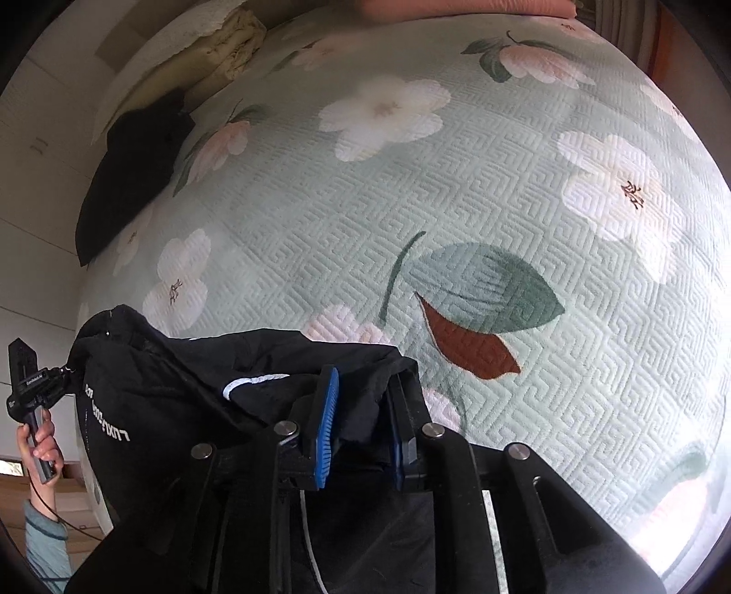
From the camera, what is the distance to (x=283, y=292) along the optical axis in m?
0.287

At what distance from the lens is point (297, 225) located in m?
0.298

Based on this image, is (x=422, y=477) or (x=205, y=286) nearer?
(x=422, y=477)

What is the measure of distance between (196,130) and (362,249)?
2.011 feet

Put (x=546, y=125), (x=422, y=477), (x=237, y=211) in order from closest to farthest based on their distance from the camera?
(x=422, y=477), (x=546, y=125), (x=237, y=211)

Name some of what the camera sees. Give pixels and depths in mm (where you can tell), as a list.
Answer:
- wide bed (526,192): 229 mm
- black garment (192,402)

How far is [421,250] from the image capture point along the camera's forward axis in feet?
0.812

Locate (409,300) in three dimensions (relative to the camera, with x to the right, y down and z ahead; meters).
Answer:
(0.038, -0.004, 0.242)

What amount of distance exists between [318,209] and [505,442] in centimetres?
29.4

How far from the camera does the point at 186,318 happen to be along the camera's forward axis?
0.327 meters

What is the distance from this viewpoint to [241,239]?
1.065 ft

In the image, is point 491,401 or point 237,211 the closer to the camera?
point 491,401

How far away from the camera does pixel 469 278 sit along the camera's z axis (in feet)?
0.757

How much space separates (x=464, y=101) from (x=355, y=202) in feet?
0.701

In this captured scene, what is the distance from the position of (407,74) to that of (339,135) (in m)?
0.165

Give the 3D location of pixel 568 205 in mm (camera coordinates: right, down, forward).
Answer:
(205, -101, 214)

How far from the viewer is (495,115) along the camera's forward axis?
10.33 inches

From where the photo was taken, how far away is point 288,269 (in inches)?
11.43
